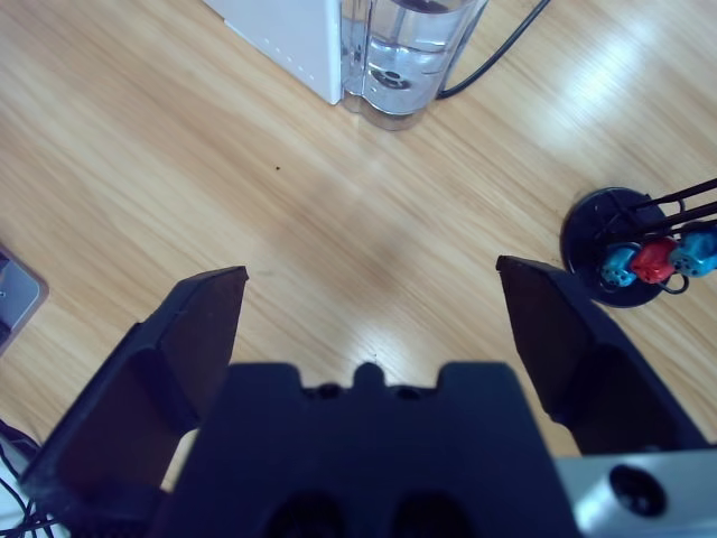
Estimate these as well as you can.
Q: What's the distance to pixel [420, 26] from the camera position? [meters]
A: 0.191
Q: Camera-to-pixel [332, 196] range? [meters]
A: 0.292
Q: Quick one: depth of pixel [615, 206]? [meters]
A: 0.299
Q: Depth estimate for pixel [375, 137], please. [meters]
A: 0.298
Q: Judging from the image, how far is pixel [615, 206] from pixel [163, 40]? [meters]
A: 0.431
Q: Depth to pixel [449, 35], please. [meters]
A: 0.203
